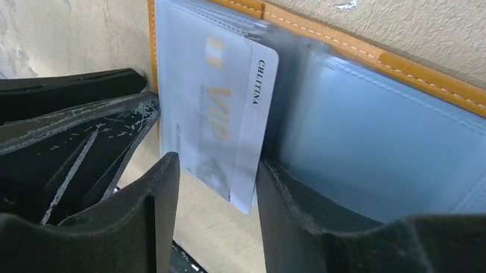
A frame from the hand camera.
Query: Should the TCP slide left or right to align with the card holder at (485, 130)?
Result: right
Query: Guess how far the card holder at (485, 130) is from the lens. (in centimeters) Number only.
Result: 8.0
